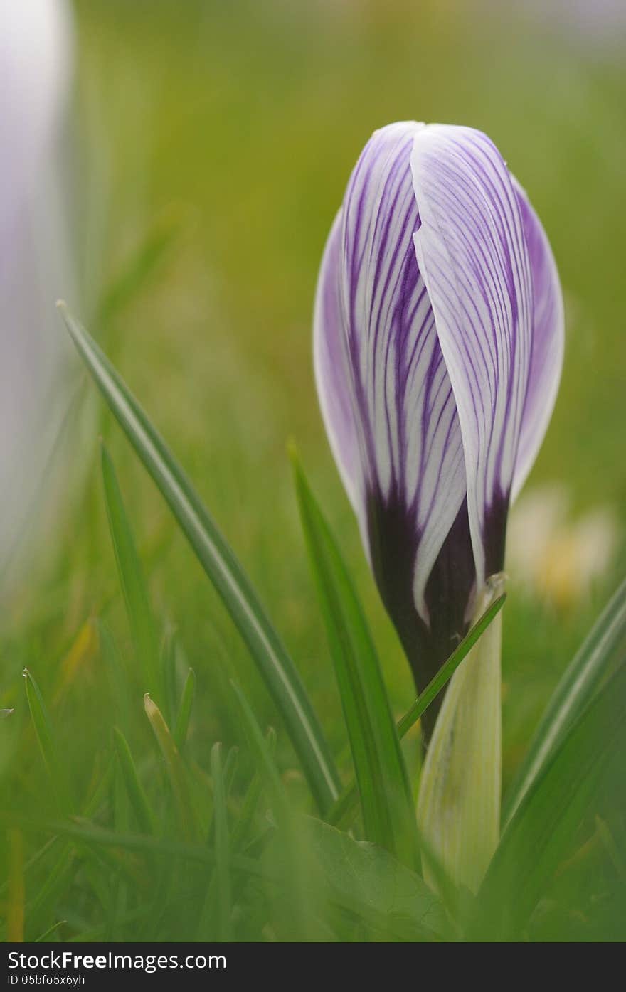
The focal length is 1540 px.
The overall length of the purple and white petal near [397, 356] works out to 3.7 centimeters.
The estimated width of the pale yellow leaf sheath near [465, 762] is 0.6 centimeters.
